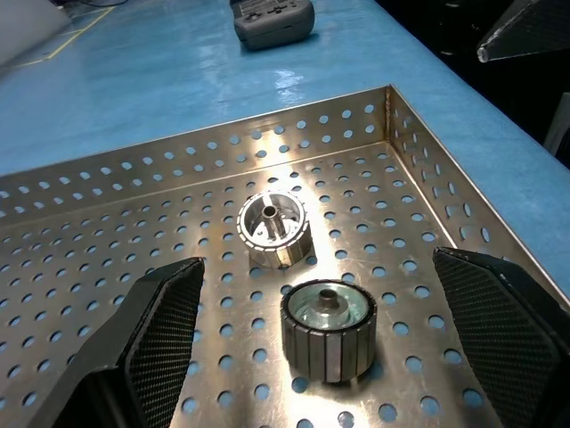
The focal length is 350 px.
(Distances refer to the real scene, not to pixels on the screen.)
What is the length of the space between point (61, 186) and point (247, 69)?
0.22 metres

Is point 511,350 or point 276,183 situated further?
point 276,183

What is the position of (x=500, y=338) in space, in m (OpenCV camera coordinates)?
(0.045, 0.025, 0.072)

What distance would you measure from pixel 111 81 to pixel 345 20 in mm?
298

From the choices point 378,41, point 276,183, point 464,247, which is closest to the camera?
point 464,247

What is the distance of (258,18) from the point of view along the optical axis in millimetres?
393

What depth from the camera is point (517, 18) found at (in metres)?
0.11

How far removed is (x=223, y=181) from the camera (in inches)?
9.48

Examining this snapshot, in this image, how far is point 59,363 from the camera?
16.6cm

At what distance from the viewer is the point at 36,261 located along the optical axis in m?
0.22

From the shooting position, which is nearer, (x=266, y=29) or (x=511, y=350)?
(x=511, y=350)

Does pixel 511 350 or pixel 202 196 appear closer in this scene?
pixel 511 350

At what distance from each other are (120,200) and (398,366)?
0.676ft

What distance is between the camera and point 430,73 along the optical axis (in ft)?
0.99

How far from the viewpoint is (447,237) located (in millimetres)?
176

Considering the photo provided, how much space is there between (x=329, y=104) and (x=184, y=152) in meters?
0.10

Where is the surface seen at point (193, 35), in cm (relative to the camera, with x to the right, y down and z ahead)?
(-13.2, -26.3, 50.5)

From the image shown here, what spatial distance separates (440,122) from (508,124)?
0.140ft

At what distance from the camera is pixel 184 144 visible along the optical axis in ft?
0.78

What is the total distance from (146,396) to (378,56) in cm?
35.6

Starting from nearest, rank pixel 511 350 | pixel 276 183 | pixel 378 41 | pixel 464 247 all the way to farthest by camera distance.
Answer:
pixel 511 350
pixel 464 247
pixel 276 183
pixel 378 41

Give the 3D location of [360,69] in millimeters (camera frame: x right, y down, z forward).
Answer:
(70, -137, 327)

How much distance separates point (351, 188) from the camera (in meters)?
0.21
